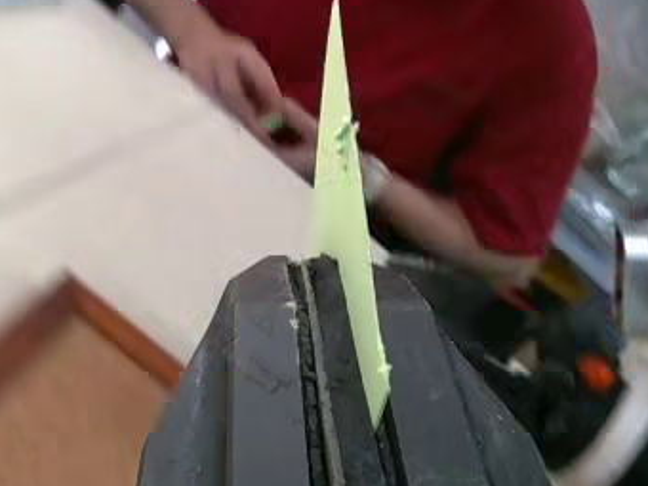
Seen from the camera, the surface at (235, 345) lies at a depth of 72 millimeters.
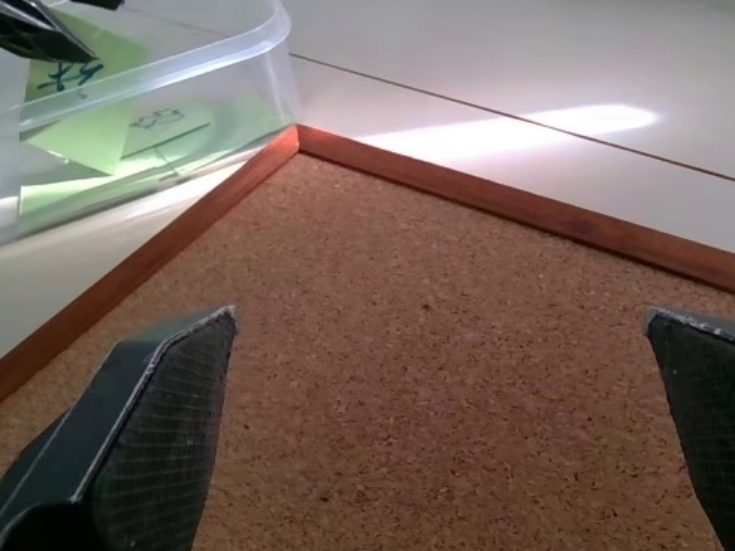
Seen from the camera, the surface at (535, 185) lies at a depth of 266 millimeters.
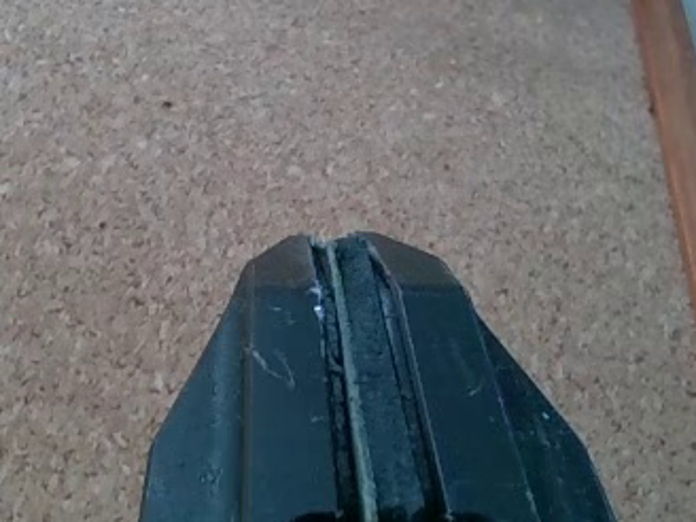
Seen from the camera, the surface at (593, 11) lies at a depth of 276 millimeters.
